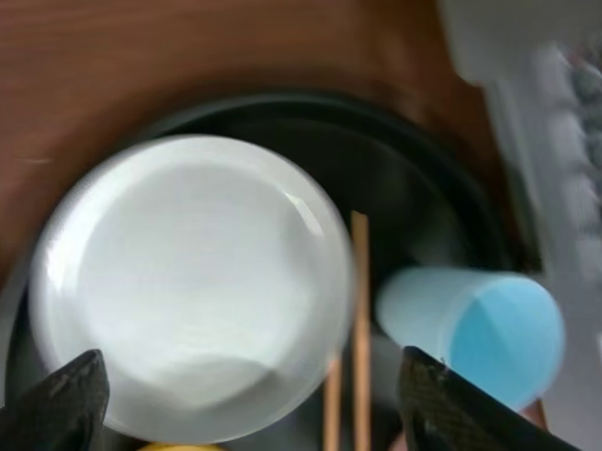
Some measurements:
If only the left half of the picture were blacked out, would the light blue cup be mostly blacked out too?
no

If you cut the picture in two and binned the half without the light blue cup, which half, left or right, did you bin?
left

